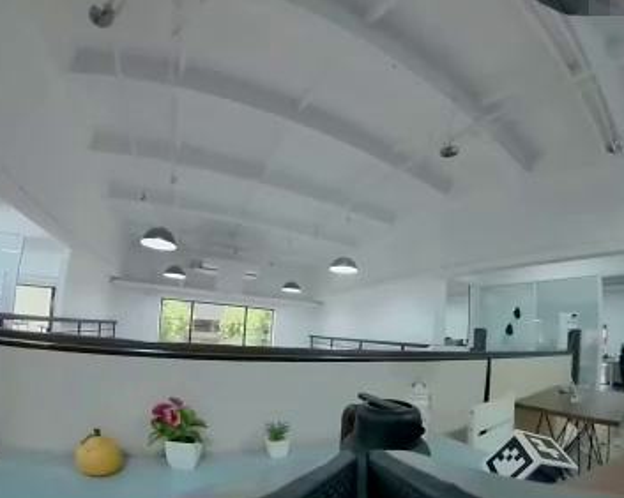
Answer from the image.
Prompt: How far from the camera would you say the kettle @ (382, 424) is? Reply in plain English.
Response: The camera is 28 cm from the kettle @ (382, 424).

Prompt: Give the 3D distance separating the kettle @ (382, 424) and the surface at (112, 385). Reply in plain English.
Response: My estimate is 57 cm.

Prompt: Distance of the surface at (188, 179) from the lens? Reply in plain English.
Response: 441 cm from the camera.

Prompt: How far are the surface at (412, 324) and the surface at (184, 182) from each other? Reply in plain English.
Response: Around 476 cm.

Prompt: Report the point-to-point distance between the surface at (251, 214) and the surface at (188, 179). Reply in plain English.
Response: Straight line: 138 cm.

